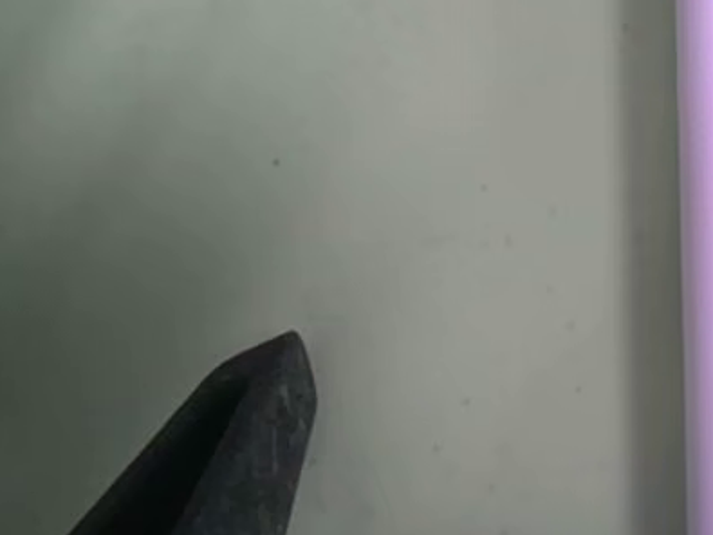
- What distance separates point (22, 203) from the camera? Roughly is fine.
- ~15 centimetres
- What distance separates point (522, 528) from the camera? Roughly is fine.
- ~13 centimetres
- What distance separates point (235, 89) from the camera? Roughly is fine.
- ~14 centimetres
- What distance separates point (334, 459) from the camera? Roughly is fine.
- ~14 centimetres
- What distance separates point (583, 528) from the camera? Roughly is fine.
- ~13 centimetres
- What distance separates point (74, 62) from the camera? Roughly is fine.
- ~15 centimetres
